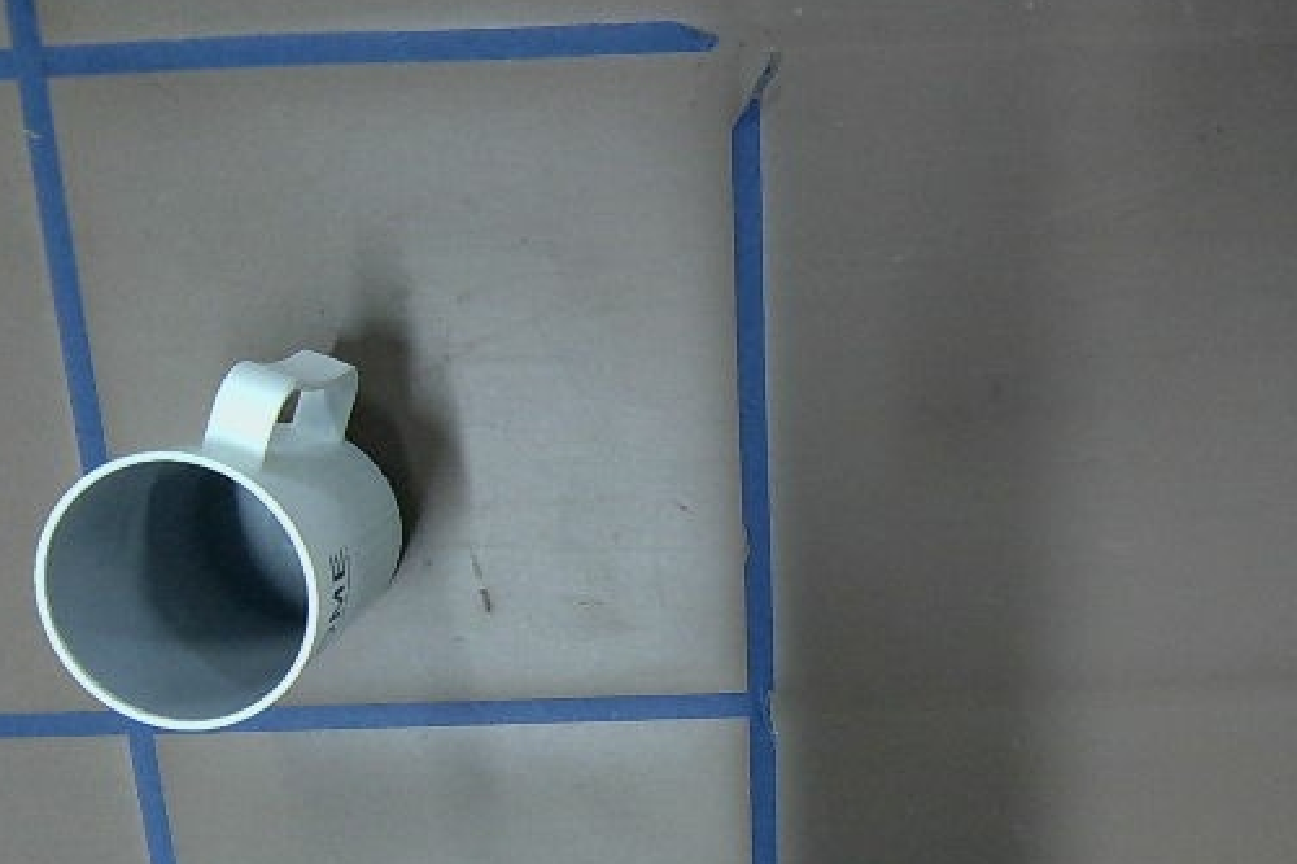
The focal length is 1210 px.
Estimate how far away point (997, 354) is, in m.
0.429
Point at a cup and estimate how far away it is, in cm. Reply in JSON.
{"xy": [203, 569], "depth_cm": 43.6}
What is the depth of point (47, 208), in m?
0.415
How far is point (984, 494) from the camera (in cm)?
44.3
